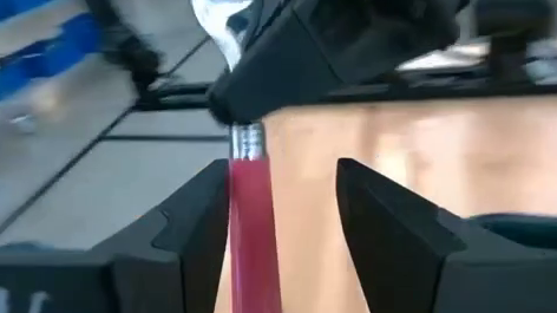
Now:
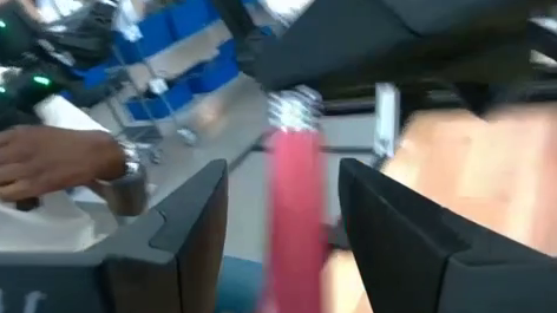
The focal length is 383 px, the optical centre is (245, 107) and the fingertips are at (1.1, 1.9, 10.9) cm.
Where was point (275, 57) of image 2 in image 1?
[240, 96]
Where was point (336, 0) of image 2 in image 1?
[285, 49]
